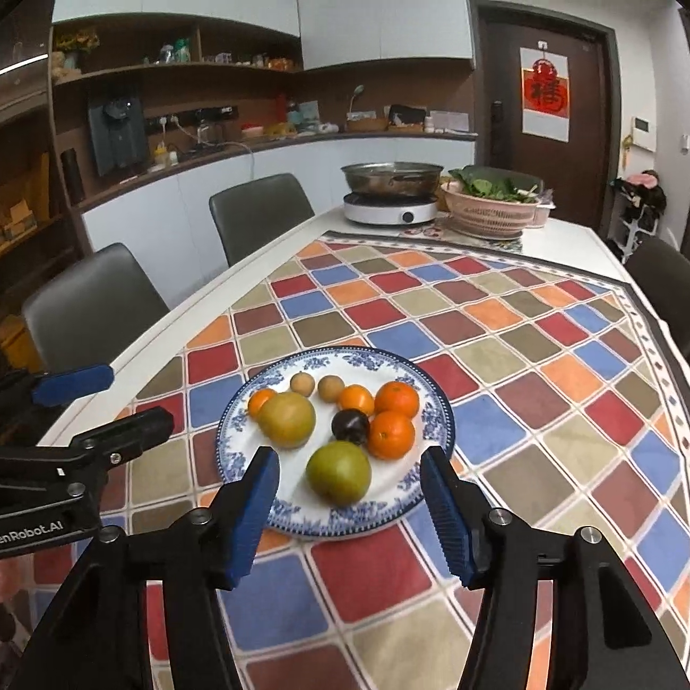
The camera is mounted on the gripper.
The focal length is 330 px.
(1) For which would a laser rangefinder at the camera measure a longer light flight time: the dark plum at pixel 350,425 or the hot-pot cooker at pixel 390,199?
Solution: the hot-pot cooker
(2) With two side-by-side cameras at this spot, which would have the bigger pixel offset between views: the hot-pot cooker at pixel 390,199 or the yellow pear at pixel 287,418?
Solution: the yellow pear
